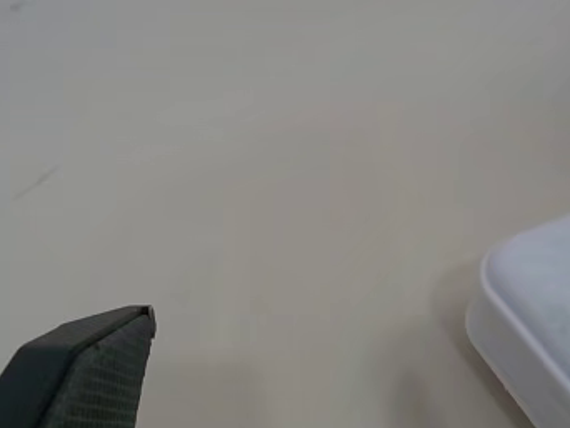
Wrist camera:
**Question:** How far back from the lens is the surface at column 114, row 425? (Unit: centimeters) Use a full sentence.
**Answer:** The surface at column 114, row 425 lies at roughly 8.3cm from the camera.

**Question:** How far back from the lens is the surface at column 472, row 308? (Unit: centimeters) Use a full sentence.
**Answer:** The surface at column 472, row 308 lies at roughly 15.6cm from the camera.

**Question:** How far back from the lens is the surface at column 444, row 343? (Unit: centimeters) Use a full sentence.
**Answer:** The surface at column 444, row 343 lies at roughly 16.7cm from the camera.

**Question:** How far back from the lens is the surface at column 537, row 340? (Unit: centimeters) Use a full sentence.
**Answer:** The surface at column 537, row 340 lies at roughly 13.4cm from the camera.

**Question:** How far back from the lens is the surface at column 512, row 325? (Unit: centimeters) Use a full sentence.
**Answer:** The surface at column 512, row 325 lies at roughly 14.0cm from the camera.

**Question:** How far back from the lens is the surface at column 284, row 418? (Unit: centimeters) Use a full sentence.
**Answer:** The surface at column 284, row 418 lies at roughly 15.1cm from the camera.

